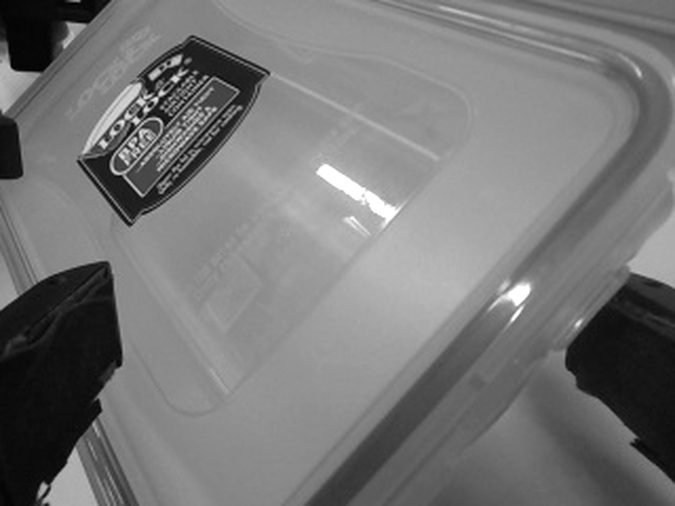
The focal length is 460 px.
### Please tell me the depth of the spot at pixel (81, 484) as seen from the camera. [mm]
164 mm

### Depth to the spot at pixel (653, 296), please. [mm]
76 mm

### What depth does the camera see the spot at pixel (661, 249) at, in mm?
128 mm

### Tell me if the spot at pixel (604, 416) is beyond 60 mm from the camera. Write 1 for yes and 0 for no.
1

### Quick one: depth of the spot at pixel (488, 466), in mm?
122 mm

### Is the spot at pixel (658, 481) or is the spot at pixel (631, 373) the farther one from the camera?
the spot at pixel (658, 481)

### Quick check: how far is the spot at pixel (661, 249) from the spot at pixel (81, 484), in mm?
205 mm

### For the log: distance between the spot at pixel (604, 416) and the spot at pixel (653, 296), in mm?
56 mm

